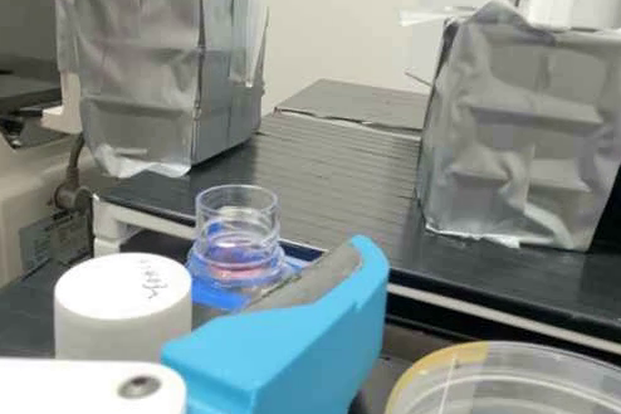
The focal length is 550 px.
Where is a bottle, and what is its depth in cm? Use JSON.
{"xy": [238, 228], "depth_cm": 22.4}
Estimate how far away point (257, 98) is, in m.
0.423
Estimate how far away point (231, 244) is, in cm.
22.1
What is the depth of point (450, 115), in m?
0.285
